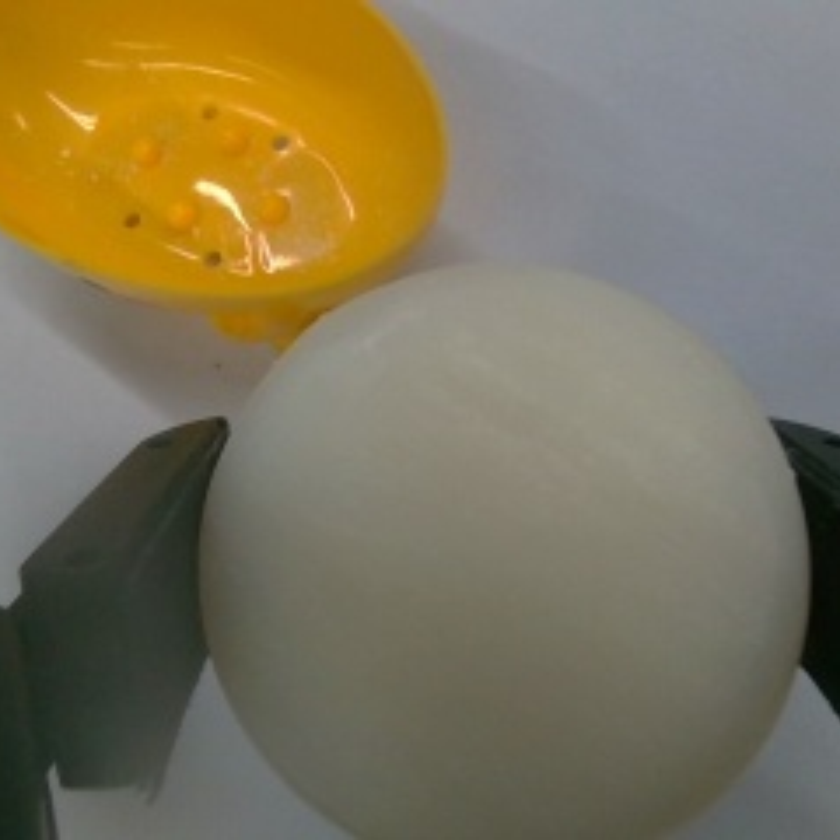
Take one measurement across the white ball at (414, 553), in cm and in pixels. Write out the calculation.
Actual size ≈ 6.3 cm
Opposite edges: (204, 553), (806, 553)
Size in pixels = 806 − 204 = 602 px
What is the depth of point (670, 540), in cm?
7.2
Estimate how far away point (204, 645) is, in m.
0.09
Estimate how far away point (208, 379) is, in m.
0.19
